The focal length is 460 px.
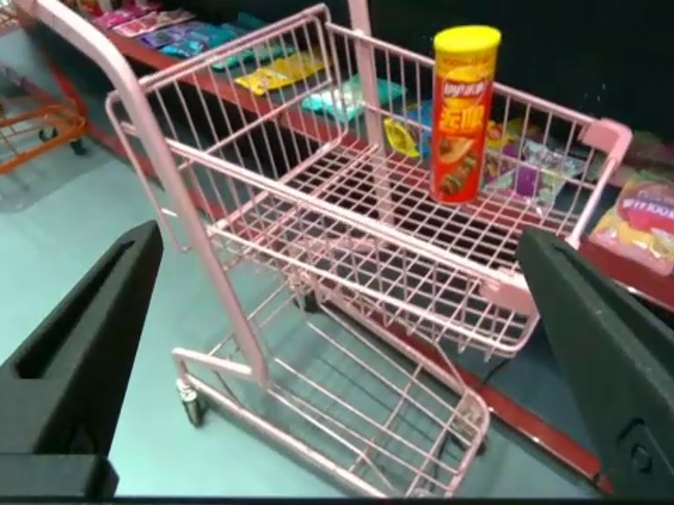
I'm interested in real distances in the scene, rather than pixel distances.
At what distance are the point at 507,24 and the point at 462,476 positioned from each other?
85.4cm

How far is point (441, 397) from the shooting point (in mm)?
1006

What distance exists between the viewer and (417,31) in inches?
40.04

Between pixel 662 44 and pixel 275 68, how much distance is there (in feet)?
2.462

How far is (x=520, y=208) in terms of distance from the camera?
754 millimetres

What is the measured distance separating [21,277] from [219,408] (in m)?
0.816

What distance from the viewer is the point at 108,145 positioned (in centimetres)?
174.0

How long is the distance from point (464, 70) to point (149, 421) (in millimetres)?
935

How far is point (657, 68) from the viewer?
31.28 inches

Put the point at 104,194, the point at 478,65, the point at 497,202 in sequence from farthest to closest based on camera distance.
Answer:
the point at 104,194 → the point at 497,202 → the point at 478,65

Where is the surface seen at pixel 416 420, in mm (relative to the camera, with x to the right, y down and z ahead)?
(167, 361, 982)

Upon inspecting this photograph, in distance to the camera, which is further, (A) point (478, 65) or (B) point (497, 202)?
(B) point (497, 202)

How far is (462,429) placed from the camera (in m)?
0.929

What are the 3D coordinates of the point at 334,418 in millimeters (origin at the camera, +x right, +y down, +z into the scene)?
(-7, 364, 987)

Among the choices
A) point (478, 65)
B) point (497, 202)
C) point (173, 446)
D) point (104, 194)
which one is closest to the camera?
point (478, 65)

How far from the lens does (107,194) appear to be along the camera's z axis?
1.565m

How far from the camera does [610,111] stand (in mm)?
866

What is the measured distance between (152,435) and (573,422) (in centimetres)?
88.1

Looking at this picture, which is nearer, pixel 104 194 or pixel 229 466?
pixel 229 466

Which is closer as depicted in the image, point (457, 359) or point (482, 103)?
point (482, 103)

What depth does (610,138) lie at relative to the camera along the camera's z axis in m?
0.515

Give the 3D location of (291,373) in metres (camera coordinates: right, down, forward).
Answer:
(-0.109, 0.286, 1.055)

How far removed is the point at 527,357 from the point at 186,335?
32.00 inches
